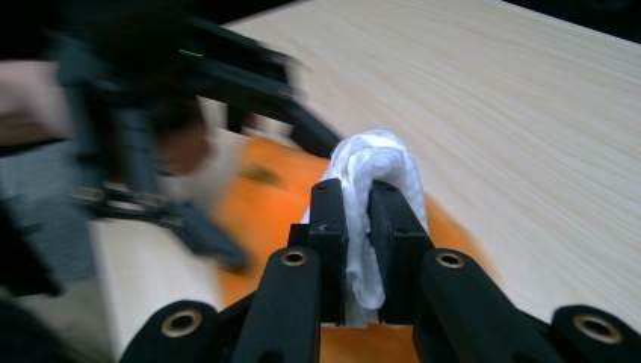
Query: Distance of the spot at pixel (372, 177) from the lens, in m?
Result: Depth: 0.095m.
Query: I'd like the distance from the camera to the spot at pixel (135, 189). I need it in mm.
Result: Its depth is about 130mm.
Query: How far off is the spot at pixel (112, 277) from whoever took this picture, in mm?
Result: I'd estimate 234mm.
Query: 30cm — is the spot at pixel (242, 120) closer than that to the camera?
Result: Yes.
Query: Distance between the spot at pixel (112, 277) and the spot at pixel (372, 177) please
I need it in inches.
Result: 8.9in or so.
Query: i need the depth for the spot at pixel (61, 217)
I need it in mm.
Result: The camera is 1168mm from the spot at pixel (61, 217).
